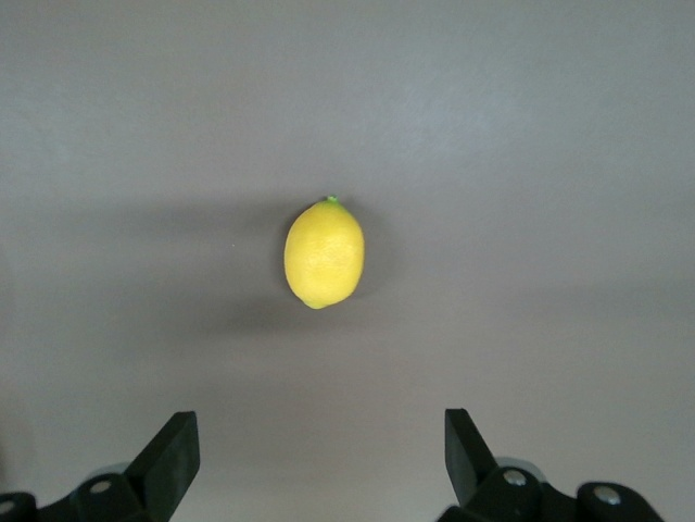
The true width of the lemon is 2.8 in.
